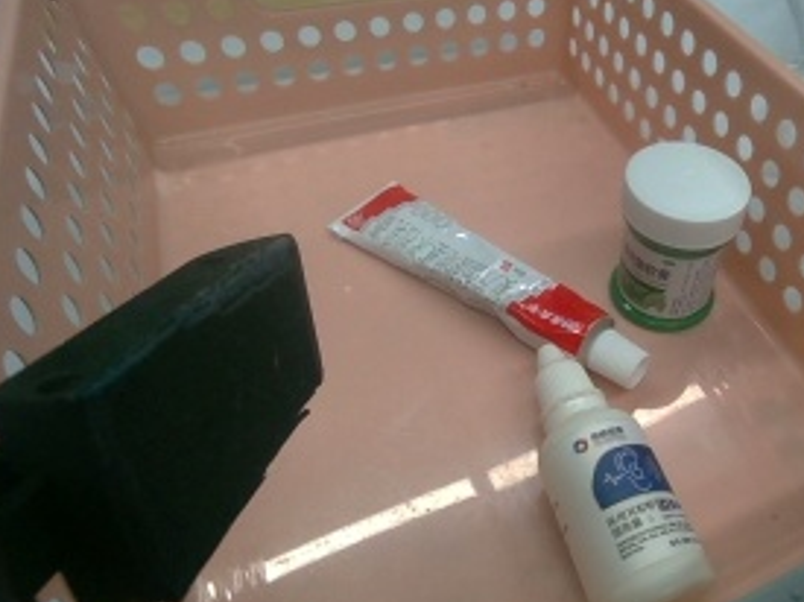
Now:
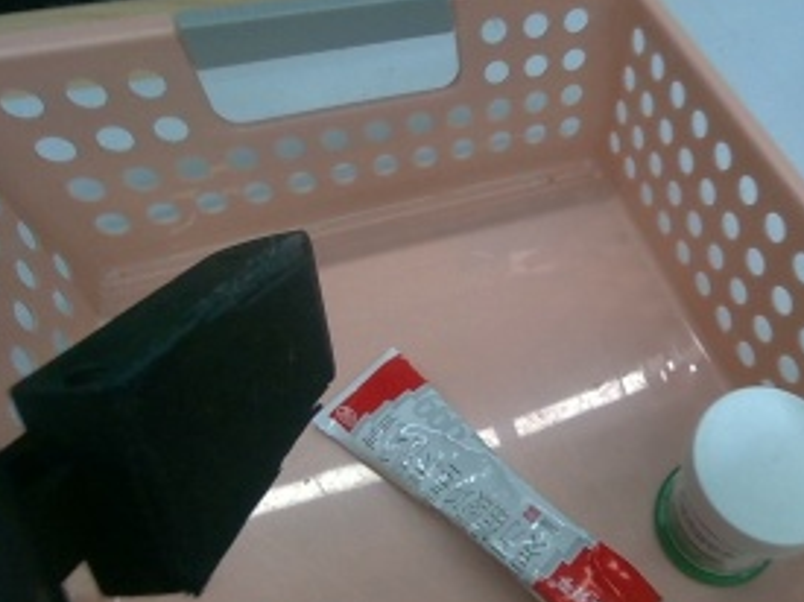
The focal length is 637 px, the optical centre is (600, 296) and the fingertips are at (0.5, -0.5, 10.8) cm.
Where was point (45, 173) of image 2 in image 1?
[121, 39]
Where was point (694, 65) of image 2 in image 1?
out of view
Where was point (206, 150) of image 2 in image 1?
[244, 31]
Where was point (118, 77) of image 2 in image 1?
out of view
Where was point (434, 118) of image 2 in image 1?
[425, 19]
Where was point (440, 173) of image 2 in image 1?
[430, 73]
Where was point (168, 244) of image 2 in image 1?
[209, 118]
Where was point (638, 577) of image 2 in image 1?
[590, 303]
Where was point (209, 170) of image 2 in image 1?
[245, 51]
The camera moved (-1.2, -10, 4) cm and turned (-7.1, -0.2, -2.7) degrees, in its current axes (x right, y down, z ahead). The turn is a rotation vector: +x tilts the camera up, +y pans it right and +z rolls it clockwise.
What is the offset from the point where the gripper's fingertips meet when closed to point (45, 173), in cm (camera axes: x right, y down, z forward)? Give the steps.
In image 1: (121, 39)
Lens distortion: small
With the camera's turn undone = (121, 39) rotated by (7.1, 0.2, 2.7) degrees = (110, -82)
Disparity in y = -82 − 173 = -255 px
Pixels from centre = -82 − 296 = -378 px
Depth = (focal length × move down − pixels from centre × move ahead) / disparity = (637 × (-10) − (-378) × 4) / (-255) = (-6370 − (-1512)) / (-255) = -4858 / (-255) = 19.1 cm
Right of the camera ≈ -16.8 cm
Down from the camera ≈ -3.7 cm
Offset = (right, down, depth) − fingertips = (-16.8, -3.7, 19.1) − (0.5, -0.5, 10.8) = (-17.3, -3.2, 8.3) cm
Between the fingers? no
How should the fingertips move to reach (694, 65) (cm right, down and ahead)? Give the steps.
In image 1: out of view, so can't triangulate
Depth ≈ 19.6 cm
Right of the camera = (x − centre x) × depth / focal length = (694 − 600) × 19.6 / 637 = 2.9 cm
Down from the camera = (y − centre y) × depth / focal length = (65 − 296) × 19.6 / 637 = -7.1 cm
Offset = (right, down, depth) − fingertips = (2.9, -7.1, 19.6) − (0.5, -0.5, 10.8) = (2.4, -6.6, 8.8) cm
Between the fingers? no
